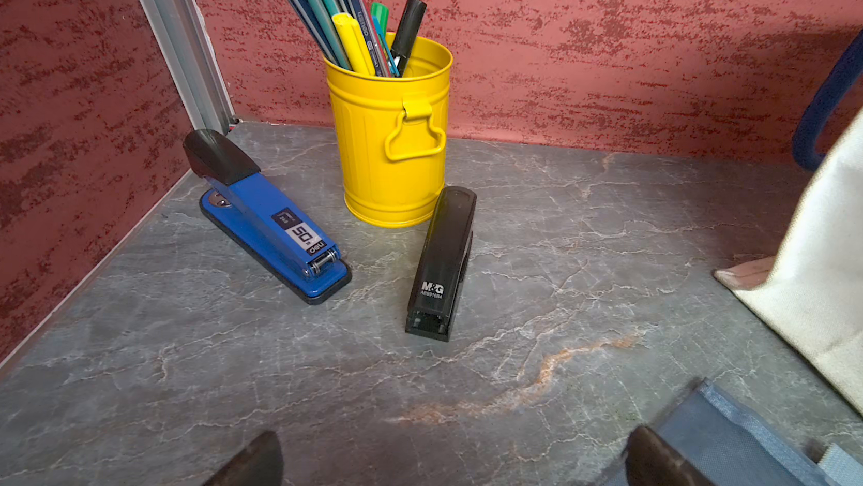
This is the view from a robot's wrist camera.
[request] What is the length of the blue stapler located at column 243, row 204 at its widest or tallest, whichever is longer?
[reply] About 15.0 cm.
